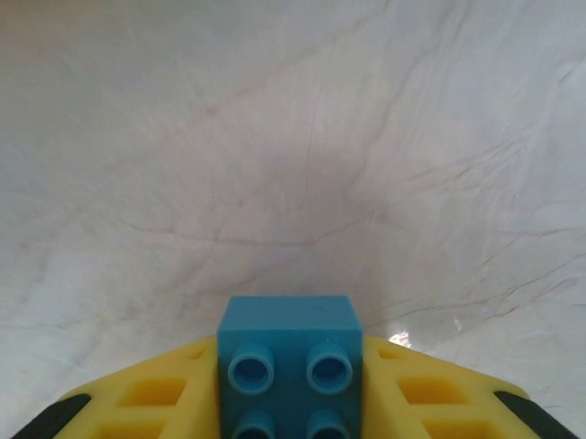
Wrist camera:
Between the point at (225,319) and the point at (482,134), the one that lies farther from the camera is the point at (482,134).
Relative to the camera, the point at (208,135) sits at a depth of 4.4 in.
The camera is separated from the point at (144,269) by 4.6 in.
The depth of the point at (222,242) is 4.5 in.
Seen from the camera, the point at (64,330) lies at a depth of 4.7 in.
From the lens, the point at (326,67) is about 4.2 in away.
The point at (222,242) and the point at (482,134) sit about 3.4 in from each other.
